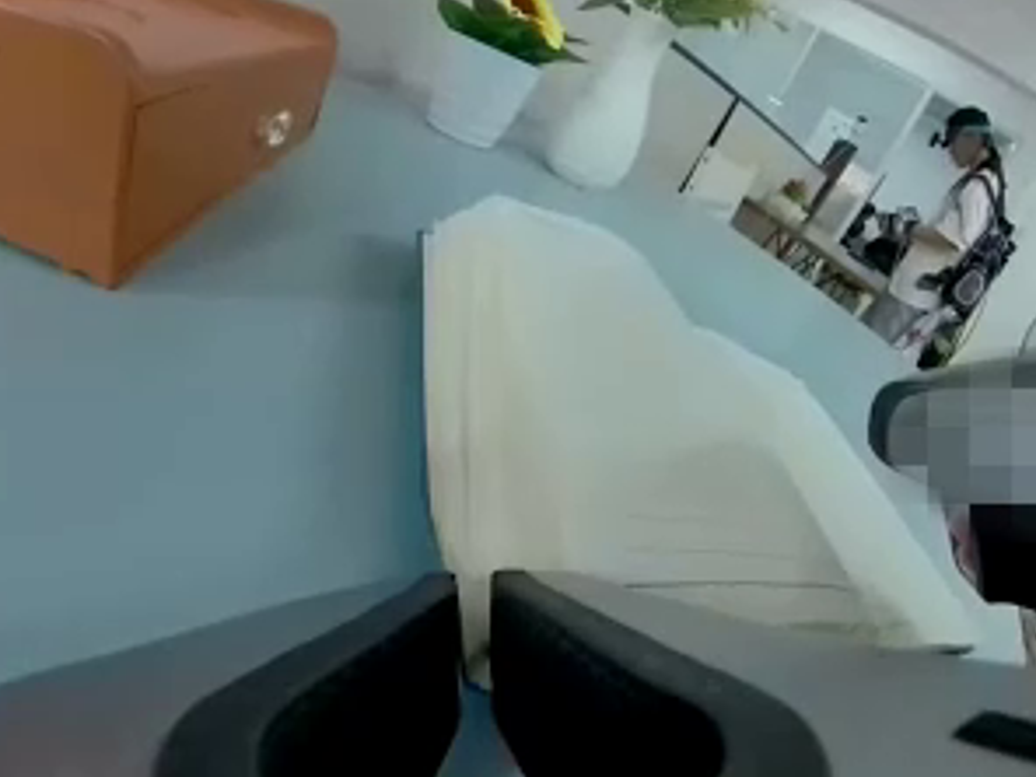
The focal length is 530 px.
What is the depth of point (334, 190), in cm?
30.0
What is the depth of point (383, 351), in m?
0.199
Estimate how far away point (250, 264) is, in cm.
20.9
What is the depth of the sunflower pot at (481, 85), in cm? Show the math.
Physical size: about 8.7 cm
Edges: (436, 77), (516, 112)
Size in the image = sqrt((516 - 436)^2 + (112 - 77)^2) = 87 px
Depth = focal length * physical size / size in the image = 530 * 8.7 / 87 = 53.0 cm
